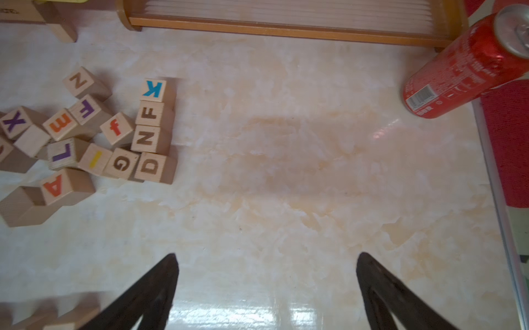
Along the gripper's pointing direction, how far is the fingertip plane from the light-wood letter block seen at (81,83)? No need to be exact.
=> 19 cm
In the gripper's frame, where vertically is the light-wood letter block seen at (81,83) compared with the gripper's line of pointing? No need to be exact.
=> 7 cm up
Moving forward 9 cm along where it's aimed, does the hand stay short of the red soda can?
=> Yes
